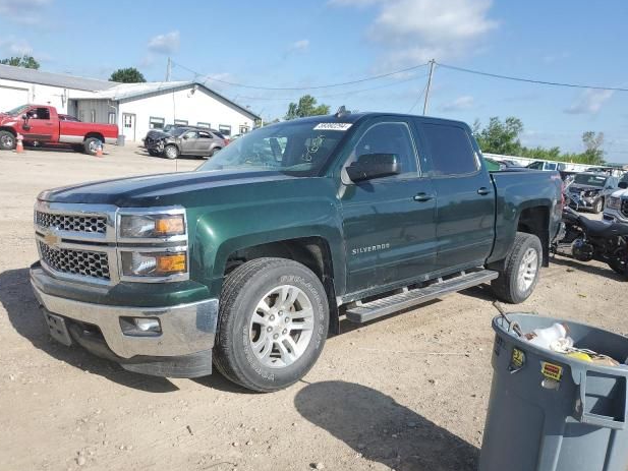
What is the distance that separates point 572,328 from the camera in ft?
9.33

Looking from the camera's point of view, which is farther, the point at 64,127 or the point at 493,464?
the point at 64,127

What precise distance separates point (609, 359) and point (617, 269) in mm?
7030

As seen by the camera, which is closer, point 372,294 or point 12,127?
point 372,294

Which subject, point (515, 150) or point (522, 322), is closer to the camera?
point (522, 322)

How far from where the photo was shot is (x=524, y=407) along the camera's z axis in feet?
7.71

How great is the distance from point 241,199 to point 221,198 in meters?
0.14

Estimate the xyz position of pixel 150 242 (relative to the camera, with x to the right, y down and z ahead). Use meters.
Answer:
(-0.94, 0.04, 3.04)

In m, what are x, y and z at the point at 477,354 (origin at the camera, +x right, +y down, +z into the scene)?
(1.43, 1.04, 4.65)

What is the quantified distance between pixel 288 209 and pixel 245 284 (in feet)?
1.96

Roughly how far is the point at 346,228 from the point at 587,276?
6.27 meters

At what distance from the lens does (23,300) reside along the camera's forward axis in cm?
507

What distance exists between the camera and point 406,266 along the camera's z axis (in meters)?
4.52

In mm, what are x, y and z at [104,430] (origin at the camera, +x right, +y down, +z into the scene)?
(-1224, 1141, 3094)

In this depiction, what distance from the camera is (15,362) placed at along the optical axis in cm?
383

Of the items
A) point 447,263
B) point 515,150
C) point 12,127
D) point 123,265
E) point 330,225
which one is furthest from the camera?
point 515,150

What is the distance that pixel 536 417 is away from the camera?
231 centimetres

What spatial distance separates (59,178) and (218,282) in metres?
13.5

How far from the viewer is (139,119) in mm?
38486

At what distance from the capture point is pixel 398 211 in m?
4.33

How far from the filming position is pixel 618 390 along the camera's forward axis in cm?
213

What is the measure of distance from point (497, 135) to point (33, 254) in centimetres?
6364

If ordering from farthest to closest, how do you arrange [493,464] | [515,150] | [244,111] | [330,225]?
[515,150]
[244,111]
[330,225]
[493,464]
